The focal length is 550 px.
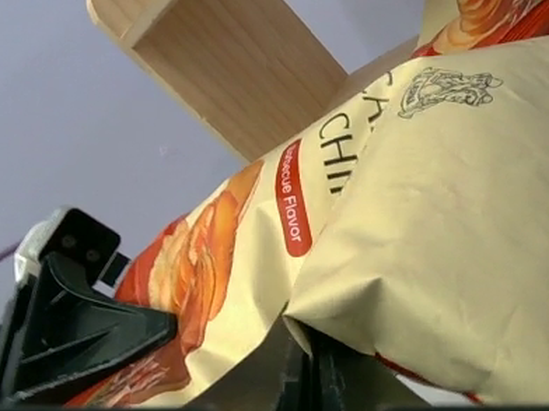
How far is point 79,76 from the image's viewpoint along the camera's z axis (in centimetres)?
95.1

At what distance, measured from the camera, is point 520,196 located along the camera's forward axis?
0.108 metres

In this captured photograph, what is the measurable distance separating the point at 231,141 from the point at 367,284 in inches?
19.78

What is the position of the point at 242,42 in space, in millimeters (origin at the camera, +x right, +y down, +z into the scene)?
(-34, -179, 622)

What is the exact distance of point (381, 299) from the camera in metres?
0.097

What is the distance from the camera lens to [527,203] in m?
0.107

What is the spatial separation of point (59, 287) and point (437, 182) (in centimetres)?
23.7

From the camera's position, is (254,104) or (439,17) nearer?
(439,17)

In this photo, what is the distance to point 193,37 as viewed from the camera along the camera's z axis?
0.584 metres

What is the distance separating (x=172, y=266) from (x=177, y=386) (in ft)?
0.243

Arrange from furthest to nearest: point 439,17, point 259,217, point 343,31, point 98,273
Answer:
point 343,31, point 439,17, point 98,273, point 259,217

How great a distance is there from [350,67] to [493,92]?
82.2cm

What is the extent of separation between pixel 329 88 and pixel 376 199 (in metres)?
0.587

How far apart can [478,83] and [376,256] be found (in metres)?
0.060

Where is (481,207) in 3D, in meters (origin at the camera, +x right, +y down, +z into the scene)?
(0.041, 0.000, 0.107)

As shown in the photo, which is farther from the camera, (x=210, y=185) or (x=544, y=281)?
(x=210, y=185)

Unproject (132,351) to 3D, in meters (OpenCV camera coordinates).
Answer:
(-0.060, 0.062, 0.235)

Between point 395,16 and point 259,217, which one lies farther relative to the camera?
point 395,16

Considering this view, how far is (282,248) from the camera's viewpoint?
17.1cm

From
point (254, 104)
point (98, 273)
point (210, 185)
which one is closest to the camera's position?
point (98, 273)

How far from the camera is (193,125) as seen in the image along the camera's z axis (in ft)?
3.452

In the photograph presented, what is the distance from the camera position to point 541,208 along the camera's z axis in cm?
10.6

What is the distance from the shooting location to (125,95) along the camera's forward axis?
3.240 feet
